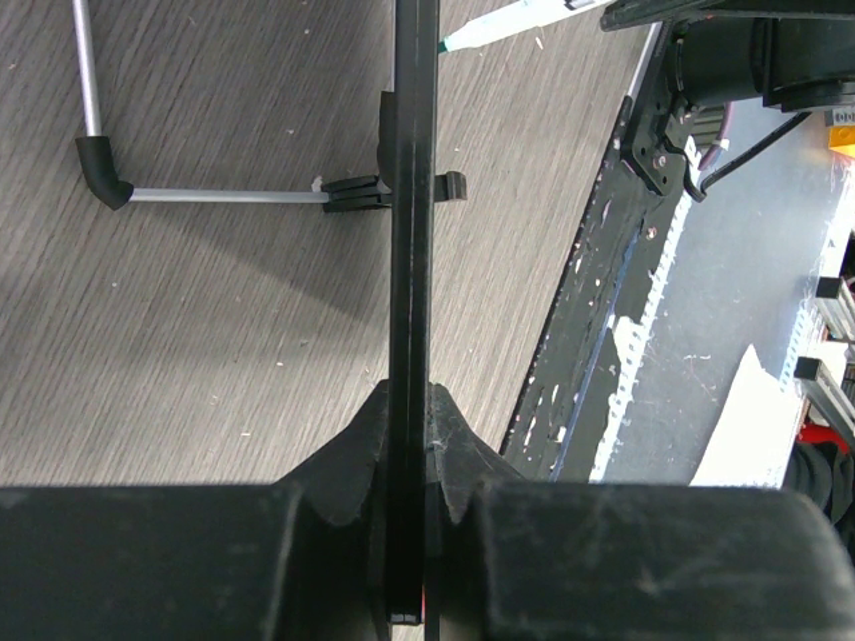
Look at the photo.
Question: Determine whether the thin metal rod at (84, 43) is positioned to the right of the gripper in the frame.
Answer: no

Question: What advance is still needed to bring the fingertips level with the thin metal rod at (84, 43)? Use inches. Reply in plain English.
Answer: Along where the gripper points, the separation between its tips and the thin metal rod at (84, 43) is 4.8 in.

